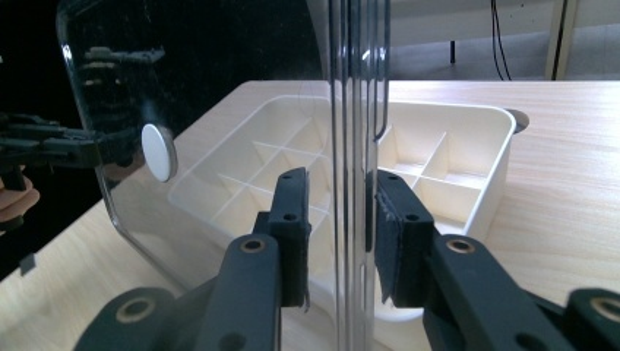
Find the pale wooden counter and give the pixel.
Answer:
[571,192]

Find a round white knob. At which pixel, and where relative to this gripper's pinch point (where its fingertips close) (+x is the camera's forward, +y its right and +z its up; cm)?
[158, 154], offset (11.4, -11.6, 2.1)

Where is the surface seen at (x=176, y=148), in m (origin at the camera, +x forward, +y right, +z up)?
(0.212, -0.089, 0.018)

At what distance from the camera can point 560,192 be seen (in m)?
0.267

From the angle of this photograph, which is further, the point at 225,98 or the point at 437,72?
the point at 437,72

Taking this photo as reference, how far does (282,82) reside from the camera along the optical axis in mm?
131

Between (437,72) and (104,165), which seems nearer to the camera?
(104,165)

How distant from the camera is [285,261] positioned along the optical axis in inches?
3.09

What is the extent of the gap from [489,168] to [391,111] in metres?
0.107

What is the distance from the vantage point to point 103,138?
0.901ft

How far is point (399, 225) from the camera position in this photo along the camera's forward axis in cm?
7.6

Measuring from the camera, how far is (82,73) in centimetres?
27.1

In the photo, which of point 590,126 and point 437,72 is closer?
point 590,126

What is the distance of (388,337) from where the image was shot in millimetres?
202

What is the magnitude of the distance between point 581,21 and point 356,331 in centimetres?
152.8

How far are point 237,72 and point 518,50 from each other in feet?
5.848

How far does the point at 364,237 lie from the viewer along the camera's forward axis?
0.087 m

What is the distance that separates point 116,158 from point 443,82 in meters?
0.415

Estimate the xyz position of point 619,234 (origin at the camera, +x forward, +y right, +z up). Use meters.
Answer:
(0.228, 0.223, -0.043)
